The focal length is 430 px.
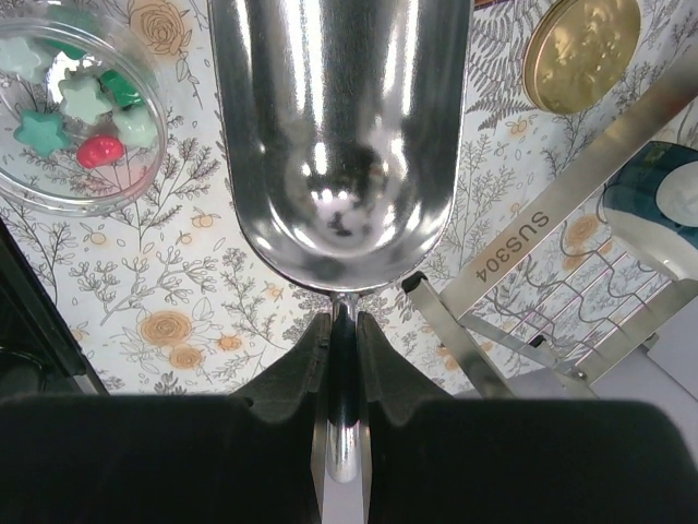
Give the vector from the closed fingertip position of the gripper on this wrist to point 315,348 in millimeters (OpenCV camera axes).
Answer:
(-7, 1, -42)

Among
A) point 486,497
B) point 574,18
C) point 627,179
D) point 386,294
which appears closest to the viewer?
point 486,497

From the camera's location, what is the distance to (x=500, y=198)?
1.211ft

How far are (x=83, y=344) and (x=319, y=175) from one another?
30.8cm

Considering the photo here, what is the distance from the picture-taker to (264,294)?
35.5 cm

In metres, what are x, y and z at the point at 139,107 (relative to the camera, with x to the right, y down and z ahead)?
(-0.113, -0.085, 0.228)

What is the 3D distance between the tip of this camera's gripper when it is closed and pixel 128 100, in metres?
0.173

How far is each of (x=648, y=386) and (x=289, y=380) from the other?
0.748 metres

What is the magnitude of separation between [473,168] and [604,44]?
4.66 inches

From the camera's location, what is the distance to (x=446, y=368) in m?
0.519

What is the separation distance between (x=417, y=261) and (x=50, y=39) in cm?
20.1

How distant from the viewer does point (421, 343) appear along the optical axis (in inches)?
18.48

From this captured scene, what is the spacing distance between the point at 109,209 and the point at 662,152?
360 mm

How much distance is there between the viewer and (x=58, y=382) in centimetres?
33.6

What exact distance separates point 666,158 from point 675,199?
2.9cm

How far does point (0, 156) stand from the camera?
23.4 centimetres

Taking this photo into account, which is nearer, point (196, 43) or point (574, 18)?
point (196, 43)

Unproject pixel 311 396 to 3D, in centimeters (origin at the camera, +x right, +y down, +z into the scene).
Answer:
(-0.7, 2.4, 7.8)

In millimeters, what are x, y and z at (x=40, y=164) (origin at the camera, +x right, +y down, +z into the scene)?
(-176, -59, 242)

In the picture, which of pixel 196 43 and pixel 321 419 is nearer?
pixel 321 419

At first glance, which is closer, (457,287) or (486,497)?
(486,497)

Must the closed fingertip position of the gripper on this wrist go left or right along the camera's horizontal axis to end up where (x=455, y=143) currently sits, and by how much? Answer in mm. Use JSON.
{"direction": "right", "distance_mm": 29}

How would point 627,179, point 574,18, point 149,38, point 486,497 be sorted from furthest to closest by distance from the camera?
point 627,179 → point 574,18 → point 149,38 → point 486,497

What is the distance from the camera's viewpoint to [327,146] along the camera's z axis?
10.8 cm

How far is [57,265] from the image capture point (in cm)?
28.4

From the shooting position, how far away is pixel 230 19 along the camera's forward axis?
93mm

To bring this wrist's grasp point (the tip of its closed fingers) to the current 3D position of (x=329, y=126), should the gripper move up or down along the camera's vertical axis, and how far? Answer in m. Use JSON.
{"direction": "up", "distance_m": 0.054}
